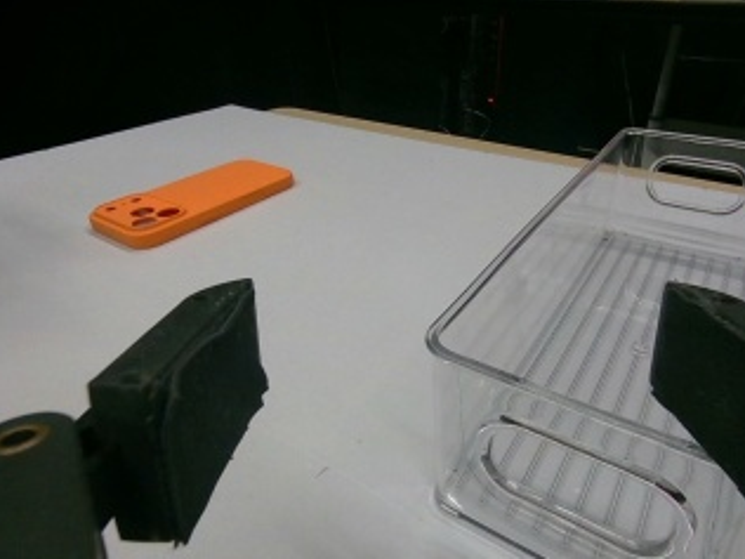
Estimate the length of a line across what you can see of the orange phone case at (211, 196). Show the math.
Physical span: about 15.3 cm
Edge pixels: (103, 232), (289, 172)
Span in the image = sqrt((289 - 103)^2 + (232 - 172)^2) = 195 px
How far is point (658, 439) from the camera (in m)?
0.113
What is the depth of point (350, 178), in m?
0.465
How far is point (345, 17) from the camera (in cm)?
165.5
